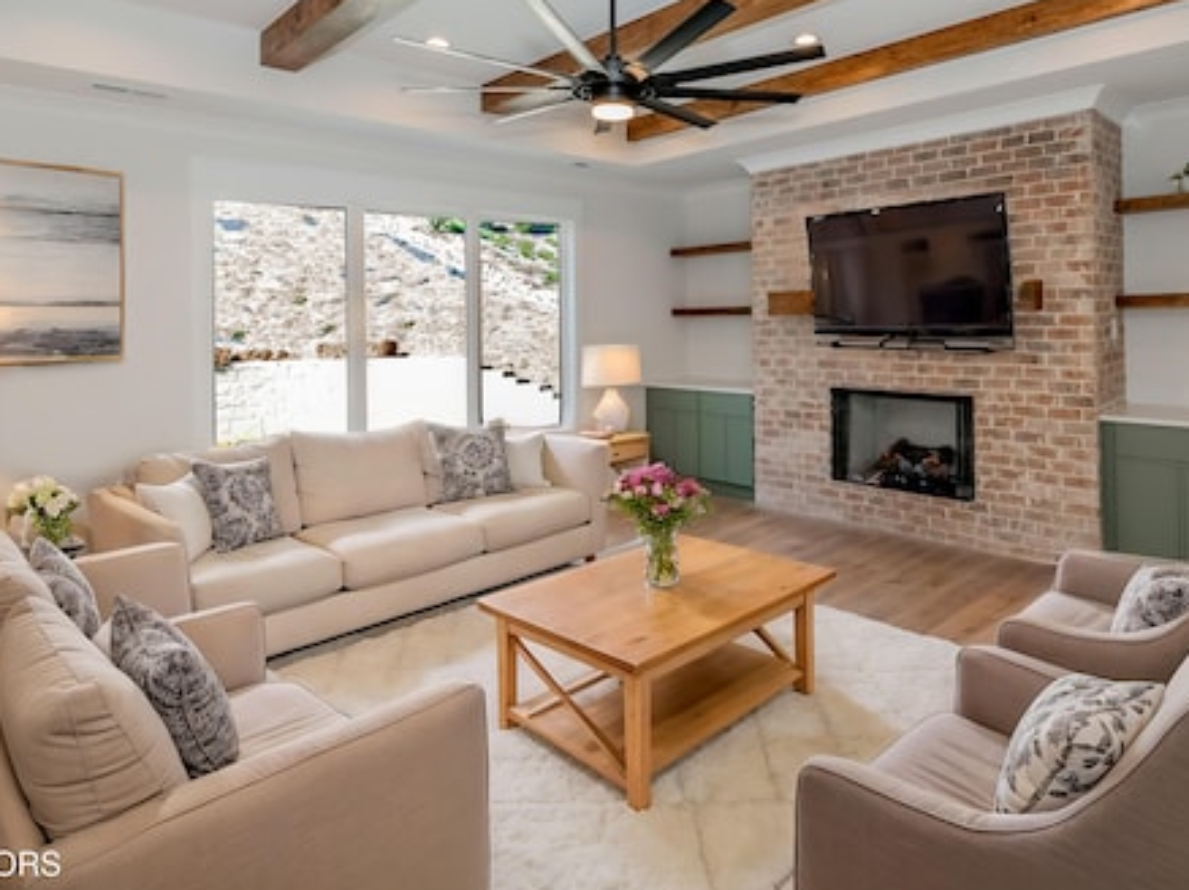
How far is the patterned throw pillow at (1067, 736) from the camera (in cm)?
139.0
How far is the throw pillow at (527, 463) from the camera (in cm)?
462.9
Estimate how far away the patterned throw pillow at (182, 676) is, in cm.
158.1
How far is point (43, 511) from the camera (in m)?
3.29
